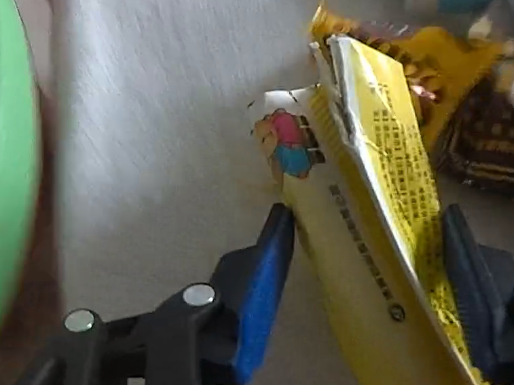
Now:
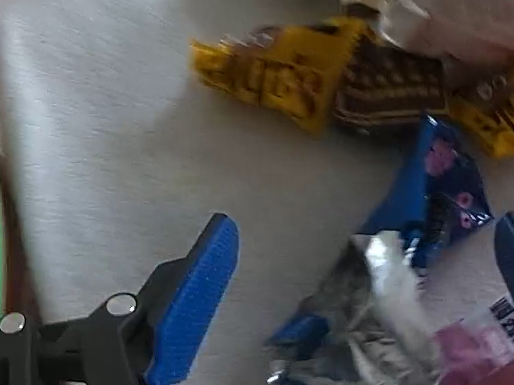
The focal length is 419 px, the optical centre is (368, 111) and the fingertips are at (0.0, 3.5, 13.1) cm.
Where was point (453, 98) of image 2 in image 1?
out of view
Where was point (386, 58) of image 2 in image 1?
[504, 109]
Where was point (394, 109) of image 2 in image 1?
[501, 165]
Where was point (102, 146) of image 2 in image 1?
[170, 119]
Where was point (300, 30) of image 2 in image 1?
[436, 32]
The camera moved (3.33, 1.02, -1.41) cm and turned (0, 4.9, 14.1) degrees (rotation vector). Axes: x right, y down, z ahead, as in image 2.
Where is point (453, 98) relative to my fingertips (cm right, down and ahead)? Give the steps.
Match in image 1: out of view, so can't triangulate
Depth by eye ≈ 19.9 cm
Right of the camera = (x - centre x) × depth / focal length = (453 - 368) × 19.9 / 419 = 4.0 cm
Down from the camera = (y - centre y) × depth / focal length = (98 - 111) × 19.9 / 419 = -0.6 cm
From the fingertips = (right, down, depth) - fingertips = (4.0, -0.6, 19.9) - (0.0, 3.5, 13.1) = (4.0, -4.1, 6.8) cm
Between the fingers? no
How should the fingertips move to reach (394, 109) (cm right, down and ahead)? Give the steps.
Match in image 1: (501, 165)
Lens distortion: too large to triangulate
Depth by eye ≈ 18.4 cm
Right of the camera = (x - centre x) × depth / focal length = (394 - 368) × 18.4 / 419 = 1.1 cm
Down from the camera = (y - centre y) × depth / focal length = (109 - 111) × 18.4 / 419 = -0.1 cm
From the fingertips = (right, down, depth) - fingertips = (1.1, -0.1, 18.4) - (0.0, 3.5, 13.1) = (1.1, -3.6, 5.3) cm
Between the fingers? no
